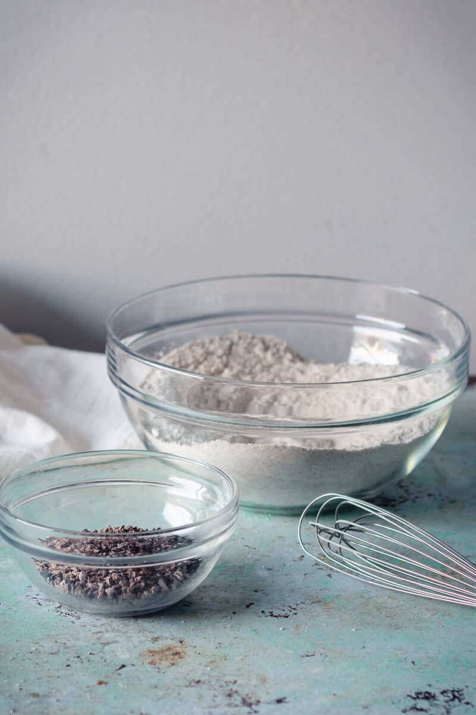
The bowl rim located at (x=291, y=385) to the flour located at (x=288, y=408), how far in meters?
0.09 m.
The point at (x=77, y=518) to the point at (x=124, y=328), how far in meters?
0.18 m.
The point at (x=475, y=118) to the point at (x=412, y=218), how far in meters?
0.10 m.
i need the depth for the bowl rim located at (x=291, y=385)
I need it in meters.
0.75 m.
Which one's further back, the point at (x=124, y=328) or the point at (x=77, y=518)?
The point at (x=124, y=328).
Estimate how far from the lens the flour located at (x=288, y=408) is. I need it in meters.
0.84 m.
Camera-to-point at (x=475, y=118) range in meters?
1.04 m.
